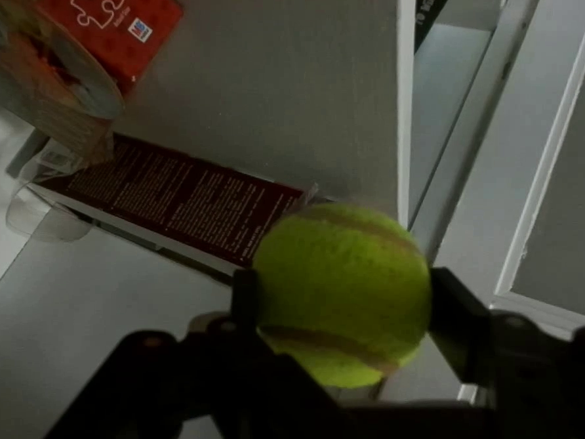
> Compute the depth of the yellow-green tennis ball at (343,284) in camera coordinates. Answer in m.
0.142 metres
> Find the distance between point (436,143) and the yellow-green tennis ball at (343,284). Answer in m.
0.381 metres
> What depth would a depth sensor at the camera report for point (4,245), in m?
0.515 metres
> Point (400,101) and point (71,231): which one is nearer to the camera?
point (400,101)
> What depth does the camera see point (117,54) at, in m?
0.244 metres
> From where the camera stands, is point (222,226) or point (436,143) closer?
point (222,226)
